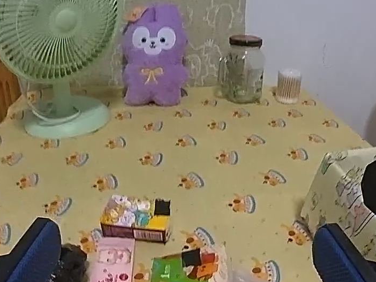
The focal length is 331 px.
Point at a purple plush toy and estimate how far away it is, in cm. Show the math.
Position in the image: (155, 61)
Endpoints: (124, 57), (184, 54)
Apparent span = sqrt((184 - 124)^2 + (57 - 54)^2) = 60 px
Real span ≈ 12.8 cm
Distance = focal length * real span / apparent span = 331 * 12.8 / 60 = 70.6 cm
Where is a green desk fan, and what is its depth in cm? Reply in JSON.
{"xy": [53, 34], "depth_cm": 44.2}
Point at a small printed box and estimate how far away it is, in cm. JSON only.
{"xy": [136, 224], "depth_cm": 33.6}
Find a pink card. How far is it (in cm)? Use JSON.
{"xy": [111, 270], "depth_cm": 29.5}
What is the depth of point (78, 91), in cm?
75.5
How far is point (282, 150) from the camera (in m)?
0.530
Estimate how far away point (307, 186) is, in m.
0.439
